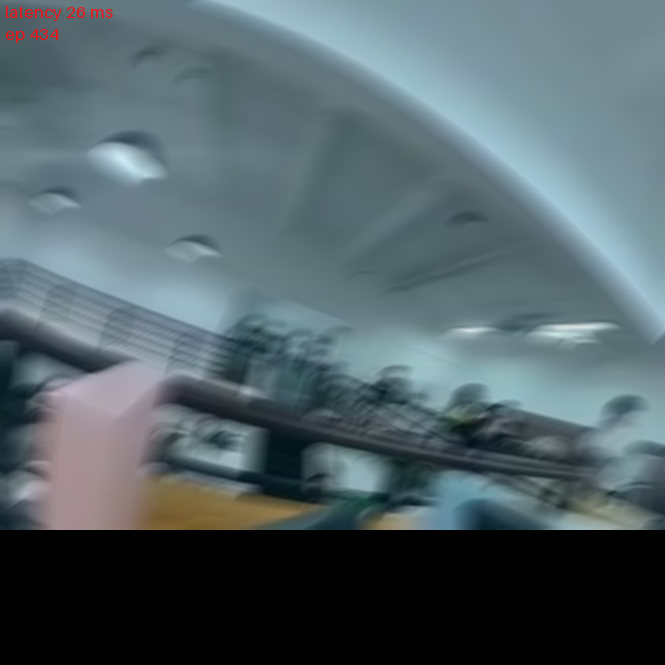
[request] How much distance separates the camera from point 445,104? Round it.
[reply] Roughly 1.2 meters
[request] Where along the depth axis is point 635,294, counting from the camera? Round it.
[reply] Roughly 1.4 meters
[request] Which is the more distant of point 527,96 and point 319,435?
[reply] Point 527,96
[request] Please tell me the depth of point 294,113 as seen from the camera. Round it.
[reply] Roughly 3.5 meters
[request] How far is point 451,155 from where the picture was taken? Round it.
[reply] Roughly 1.3 meters
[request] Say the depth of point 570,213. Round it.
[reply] Roughly 1.3 meters
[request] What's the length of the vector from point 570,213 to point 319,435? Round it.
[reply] Roughly 1.5 meters
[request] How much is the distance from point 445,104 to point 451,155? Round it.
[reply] Roughly 0.2 meters
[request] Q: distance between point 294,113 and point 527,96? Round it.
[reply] Roughly 2.6 meters
